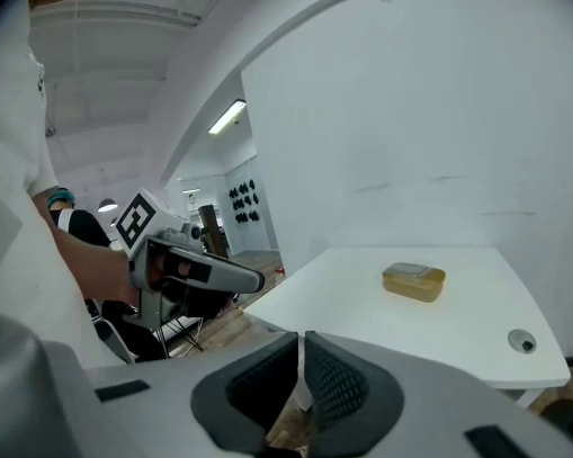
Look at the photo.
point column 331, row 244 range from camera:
93.1 cm.
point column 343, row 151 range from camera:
76.4 cm.
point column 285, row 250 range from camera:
118.2 cm.
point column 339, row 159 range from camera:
78.9 cm.
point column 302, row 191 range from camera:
97.8 cm.
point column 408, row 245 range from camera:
66.0 cm.
